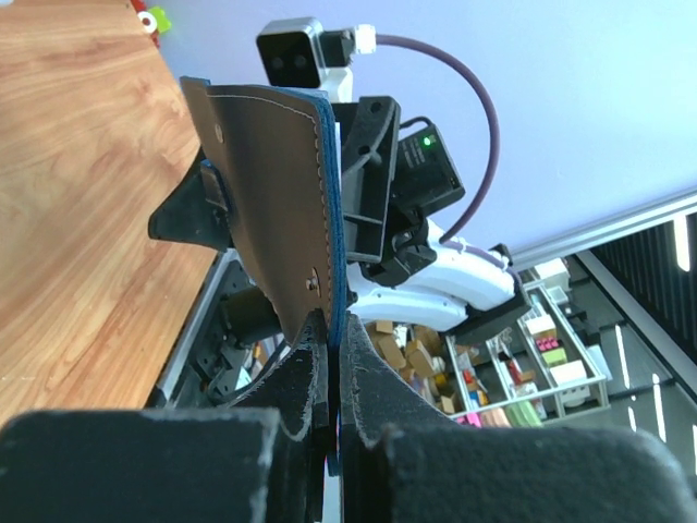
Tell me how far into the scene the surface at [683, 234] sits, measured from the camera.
399.8 centimetres.
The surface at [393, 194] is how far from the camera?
37.3 centimetres.
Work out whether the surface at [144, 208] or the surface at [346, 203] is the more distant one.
The surface at [144, 208].
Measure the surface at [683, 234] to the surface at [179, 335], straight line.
464.6 centimetres.
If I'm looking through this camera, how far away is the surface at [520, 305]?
58.9 centimetres.
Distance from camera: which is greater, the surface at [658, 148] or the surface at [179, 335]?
The surface at [658, 148].
